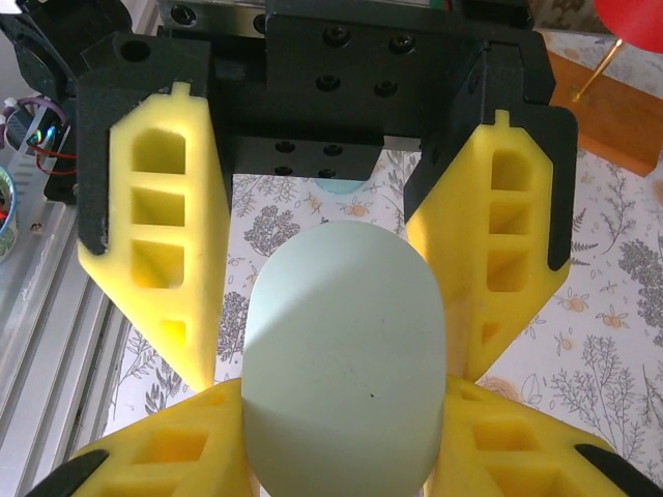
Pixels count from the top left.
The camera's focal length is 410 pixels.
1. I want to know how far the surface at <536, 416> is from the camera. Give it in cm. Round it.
7 cm
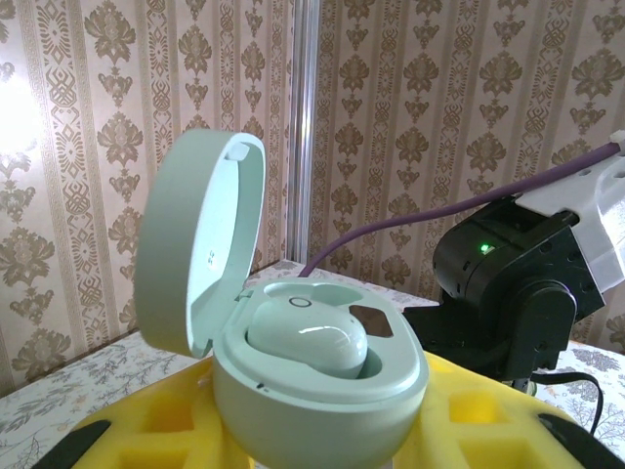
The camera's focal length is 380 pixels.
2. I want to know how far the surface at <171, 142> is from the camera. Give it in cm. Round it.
61 cm
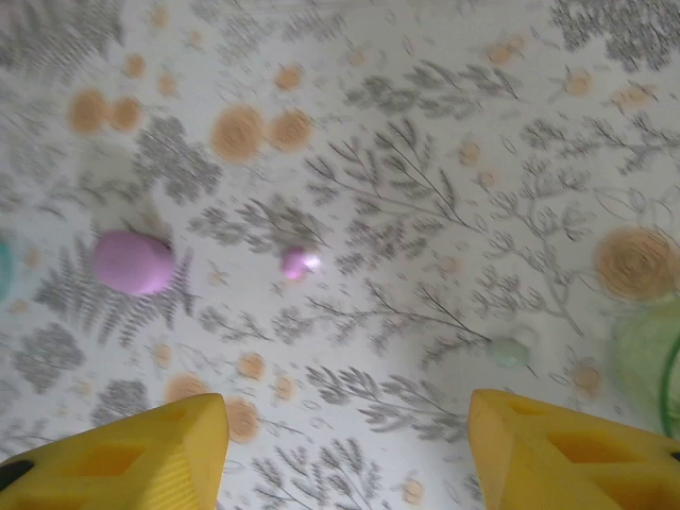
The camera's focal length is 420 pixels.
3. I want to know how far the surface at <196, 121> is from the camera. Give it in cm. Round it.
31 cm
